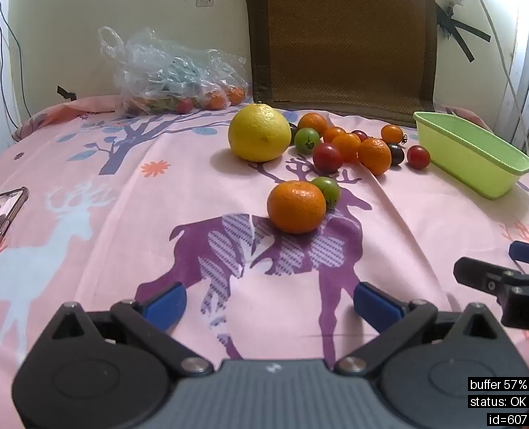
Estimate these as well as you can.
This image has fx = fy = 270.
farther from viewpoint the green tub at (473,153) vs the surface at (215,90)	the surface at (215,90)
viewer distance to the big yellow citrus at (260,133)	24 cm
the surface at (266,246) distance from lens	17 cm
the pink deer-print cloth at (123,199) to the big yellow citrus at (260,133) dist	14 cm
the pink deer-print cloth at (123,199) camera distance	21 cm
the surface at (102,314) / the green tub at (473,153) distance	34 cm
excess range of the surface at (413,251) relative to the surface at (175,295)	4 cm
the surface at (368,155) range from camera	24 cm
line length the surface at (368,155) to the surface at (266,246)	14 cm
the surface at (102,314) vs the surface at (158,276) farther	the surface at (158,276)
